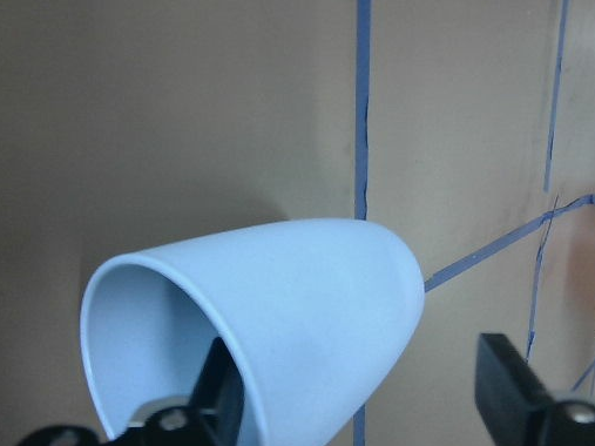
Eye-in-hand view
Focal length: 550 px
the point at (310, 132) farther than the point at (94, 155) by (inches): 2.5
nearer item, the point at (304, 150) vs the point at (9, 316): point at (9, 316)
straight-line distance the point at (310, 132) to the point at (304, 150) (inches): 0.3
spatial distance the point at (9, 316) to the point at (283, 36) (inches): 5.3
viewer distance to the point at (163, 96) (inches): 7.1
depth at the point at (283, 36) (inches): 8.3
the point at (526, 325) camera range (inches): 18.2
